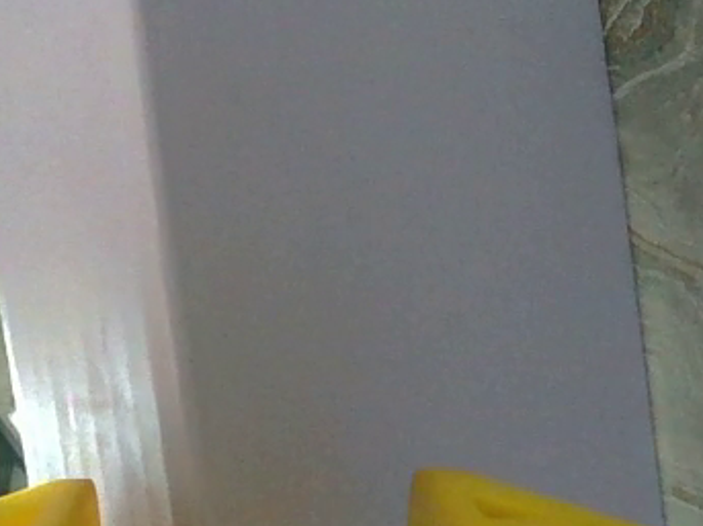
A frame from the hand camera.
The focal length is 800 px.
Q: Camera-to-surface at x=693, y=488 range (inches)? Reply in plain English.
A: Depth: 7.8 inches.
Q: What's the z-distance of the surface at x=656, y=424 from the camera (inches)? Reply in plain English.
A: Depth: 7.9 inches.
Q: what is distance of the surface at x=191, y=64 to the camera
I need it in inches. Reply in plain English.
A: That's 3.3 inches.
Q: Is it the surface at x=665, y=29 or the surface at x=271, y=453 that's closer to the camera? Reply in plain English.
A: The surface at x=271, y=453 is nearer the lens.
